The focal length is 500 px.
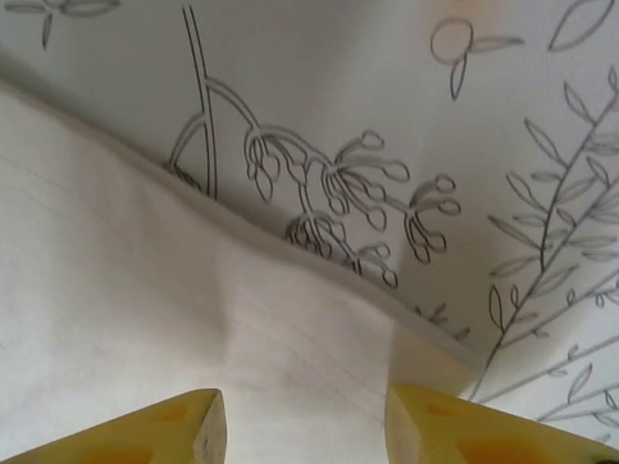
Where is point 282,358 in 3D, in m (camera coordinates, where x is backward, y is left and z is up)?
(-0.104, 0.006, -0.026)

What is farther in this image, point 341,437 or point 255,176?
point 341,437

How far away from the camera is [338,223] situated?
0.09 metres

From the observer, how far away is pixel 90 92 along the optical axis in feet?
0.28

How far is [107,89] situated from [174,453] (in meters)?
0.06

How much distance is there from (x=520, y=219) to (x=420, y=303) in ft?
0.07

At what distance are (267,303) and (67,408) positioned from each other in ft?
0.23

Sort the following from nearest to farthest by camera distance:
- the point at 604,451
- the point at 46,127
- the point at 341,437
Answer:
the point at 604,451
the point at 46,127
the point at 341,437

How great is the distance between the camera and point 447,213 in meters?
0.08

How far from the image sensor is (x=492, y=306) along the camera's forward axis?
0.09 metres

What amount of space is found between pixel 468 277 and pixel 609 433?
4.3 cm

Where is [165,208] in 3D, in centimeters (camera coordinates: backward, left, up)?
(-9.3, 2.7, 0.4)

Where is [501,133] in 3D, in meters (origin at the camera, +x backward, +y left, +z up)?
(-0.075, -0.029, 0.015)

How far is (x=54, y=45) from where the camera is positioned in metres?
0.08

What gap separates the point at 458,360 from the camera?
0.09 m

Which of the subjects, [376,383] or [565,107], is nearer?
[565,107]

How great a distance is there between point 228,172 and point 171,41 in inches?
0.92

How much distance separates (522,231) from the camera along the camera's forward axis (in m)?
0.08

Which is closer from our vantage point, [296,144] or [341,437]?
[296,144]

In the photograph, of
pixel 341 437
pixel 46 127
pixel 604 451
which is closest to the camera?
pixel 604 451

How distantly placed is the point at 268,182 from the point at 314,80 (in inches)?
0.77

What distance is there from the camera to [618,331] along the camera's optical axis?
86 millimetres

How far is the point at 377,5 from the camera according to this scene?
0.230 ft
